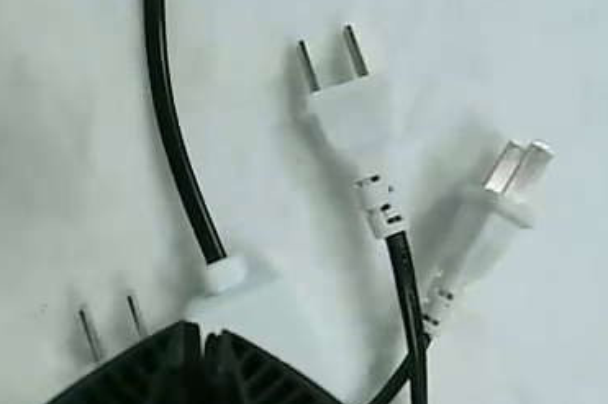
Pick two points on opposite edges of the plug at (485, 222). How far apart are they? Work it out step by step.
Physical span ~ 4.8 cm
Endpoints: (428, 288), (550, 149)
Span in the image = sqrt((550 - 428)**2 + (288 - 149)**2) = 185 px
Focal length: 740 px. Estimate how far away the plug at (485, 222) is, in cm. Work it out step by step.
Depth = focal length * physical span / span in the image = 740 * 4.8 / 185 = 19.2 cm
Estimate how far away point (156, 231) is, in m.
0.195
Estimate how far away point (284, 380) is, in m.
0.116
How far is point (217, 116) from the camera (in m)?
0.193
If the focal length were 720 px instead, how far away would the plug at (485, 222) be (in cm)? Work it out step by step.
Depth = focal length * physical span / span in the image = 720 * 4.8 / 185 = 18.7 cm
